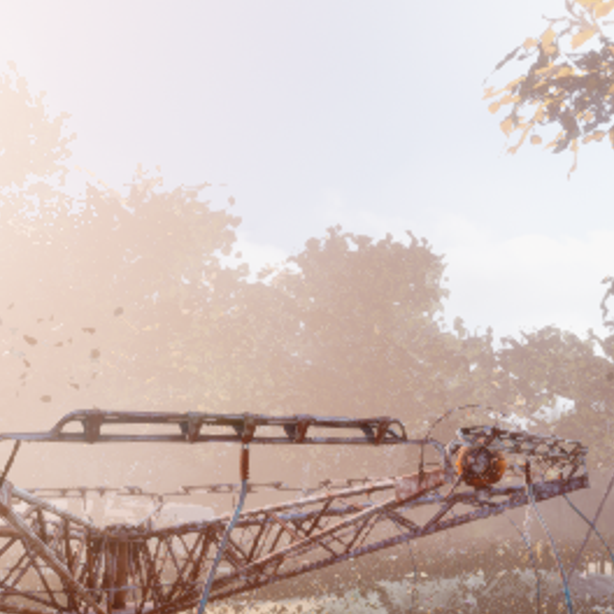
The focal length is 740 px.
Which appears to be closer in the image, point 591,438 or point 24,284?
point 591,438

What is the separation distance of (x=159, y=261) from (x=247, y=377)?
14491 millimetres

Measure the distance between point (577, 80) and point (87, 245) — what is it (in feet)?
163

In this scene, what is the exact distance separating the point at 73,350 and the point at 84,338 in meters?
4.05

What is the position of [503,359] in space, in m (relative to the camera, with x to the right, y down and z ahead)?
(19.05, 5.16, 70.02)

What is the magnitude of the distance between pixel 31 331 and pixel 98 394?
707 cm

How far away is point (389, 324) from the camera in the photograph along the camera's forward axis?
2705 inches

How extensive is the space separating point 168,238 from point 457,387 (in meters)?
32.2

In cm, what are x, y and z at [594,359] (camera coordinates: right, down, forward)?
(2424, 450, 6060)

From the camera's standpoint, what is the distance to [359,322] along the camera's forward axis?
66684mm

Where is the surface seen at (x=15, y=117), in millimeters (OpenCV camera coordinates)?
(-25912, -16846, 69841)

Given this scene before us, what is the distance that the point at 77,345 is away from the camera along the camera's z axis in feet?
205

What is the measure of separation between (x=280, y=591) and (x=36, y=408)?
4085 cm

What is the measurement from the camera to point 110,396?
63.0 m

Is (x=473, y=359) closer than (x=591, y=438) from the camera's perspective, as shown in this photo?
No

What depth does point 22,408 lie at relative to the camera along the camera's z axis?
2337 inches

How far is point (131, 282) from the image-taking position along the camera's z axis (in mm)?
73915

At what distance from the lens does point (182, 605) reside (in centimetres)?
776

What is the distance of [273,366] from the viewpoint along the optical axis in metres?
77.8

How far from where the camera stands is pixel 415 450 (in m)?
50.9
